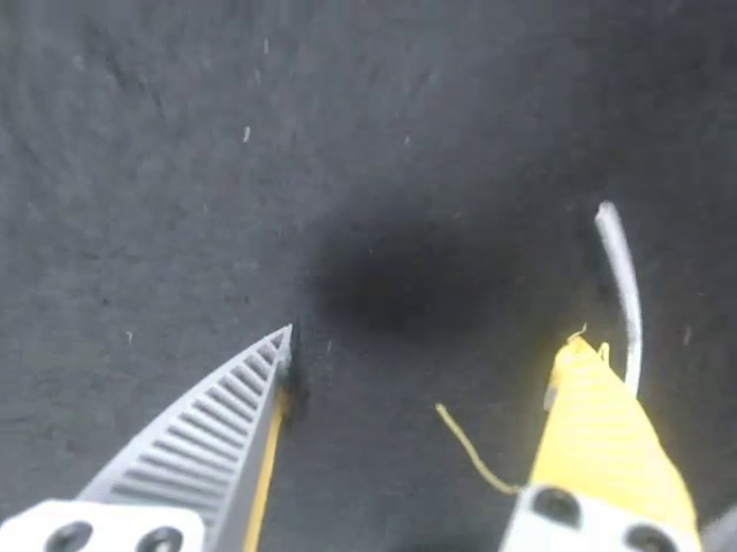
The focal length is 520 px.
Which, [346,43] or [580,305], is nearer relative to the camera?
[346,43]

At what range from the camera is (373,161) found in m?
0.120

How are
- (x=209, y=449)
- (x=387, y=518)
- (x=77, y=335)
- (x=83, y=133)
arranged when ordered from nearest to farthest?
(x=209, y=449), (x=83, y=133), (x=77, y=335), (x=387, y=518)

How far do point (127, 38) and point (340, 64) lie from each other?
0.145 feet

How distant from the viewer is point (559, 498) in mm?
79

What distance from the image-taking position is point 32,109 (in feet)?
0.376

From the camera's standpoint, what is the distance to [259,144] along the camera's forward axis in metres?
0.118

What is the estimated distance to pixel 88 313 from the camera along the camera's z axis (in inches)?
5.40

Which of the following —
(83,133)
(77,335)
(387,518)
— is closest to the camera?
(83,133)

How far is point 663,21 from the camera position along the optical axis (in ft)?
0.348

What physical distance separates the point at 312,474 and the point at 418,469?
3.3cm

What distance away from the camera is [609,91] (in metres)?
0.113

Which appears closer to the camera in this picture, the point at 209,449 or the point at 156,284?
the point at 209,449

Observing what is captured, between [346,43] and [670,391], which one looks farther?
[670,391]

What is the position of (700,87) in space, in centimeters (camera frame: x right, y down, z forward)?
(7.4, -3.9, 11.2)

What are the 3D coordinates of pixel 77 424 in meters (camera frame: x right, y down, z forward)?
(-0.081, 0.046, 0.154)

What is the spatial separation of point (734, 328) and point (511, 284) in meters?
0.063

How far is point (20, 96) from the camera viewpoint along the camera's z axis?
11.3 centimetres

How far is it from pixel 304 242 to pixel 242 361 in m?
0.033

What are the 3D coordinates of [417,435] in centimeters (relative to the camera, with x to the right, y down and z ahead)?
(1.8, 4.9, 15.6)

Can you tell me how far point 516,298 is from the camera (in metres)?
0.136

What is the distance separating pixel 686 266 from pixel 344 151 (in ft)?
0.297

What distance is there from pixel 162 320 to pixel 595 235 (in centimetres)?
11.2
